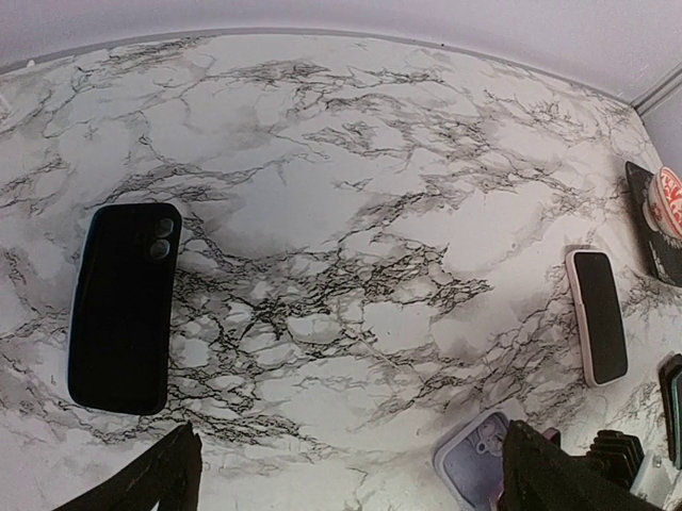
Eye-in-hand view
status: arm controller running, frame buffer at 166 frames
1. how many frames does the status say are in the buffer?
the status says the buffer is at 166 frames.
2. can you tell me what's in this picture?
a white marble-patterned tabletop holds a black phone-like piece with two round camera spots, a smaller pale-rimmed one with a dark face, and a pale lavender case-like piece near the dark gripper at the bottom.
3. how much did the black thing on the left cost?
can't tell from a photo
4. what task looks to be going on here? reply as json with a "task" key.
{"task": "handling phone parts or cases on a table with a gripper"}
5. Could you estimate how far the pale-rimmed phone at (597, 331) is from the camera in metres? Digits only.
0.313
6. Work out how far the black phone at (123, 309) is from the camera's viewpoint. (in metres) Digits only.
0.214
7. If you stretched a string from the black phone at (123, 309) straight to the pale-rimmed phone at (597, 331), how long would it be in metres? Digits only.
0.432
